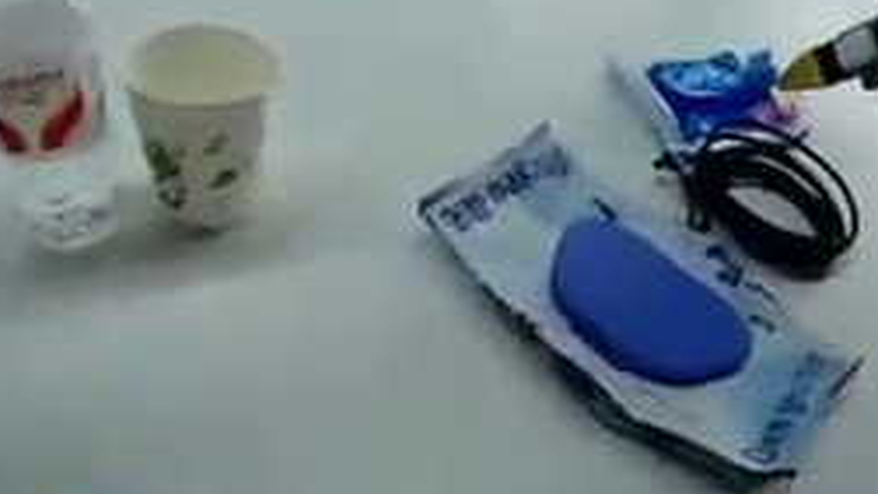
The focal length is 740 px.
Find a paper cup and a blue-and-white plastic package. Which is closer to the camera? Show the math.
Paper cup: at (204, 78), depth ≈ 32.8 cm
Blue-and-white plastic package: at (508, 211), depth ≈ 37.4 cm
Compare the depths: 32.8 < 37.4
Answer: paper cup
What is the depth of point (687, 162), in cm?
42.6
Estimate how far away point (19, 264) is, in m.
0.315
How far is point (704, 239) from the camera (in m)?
0.390
